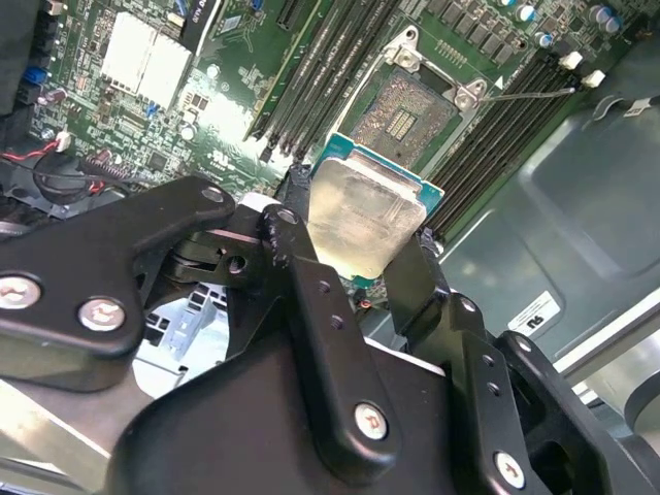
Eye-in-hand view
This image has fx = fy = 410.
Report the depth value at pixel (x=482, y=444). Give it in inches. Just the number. 2.6
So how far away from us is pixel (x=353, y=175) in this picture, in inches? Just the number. 5.6
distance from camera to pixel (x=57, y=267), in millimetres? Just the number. 64
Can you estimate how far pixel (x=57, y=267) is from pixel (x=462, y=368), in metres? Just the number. 0.078
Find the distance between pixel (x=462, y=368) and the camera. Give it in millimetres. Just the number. 86
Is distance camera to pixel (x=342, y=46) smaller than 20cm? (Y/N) N
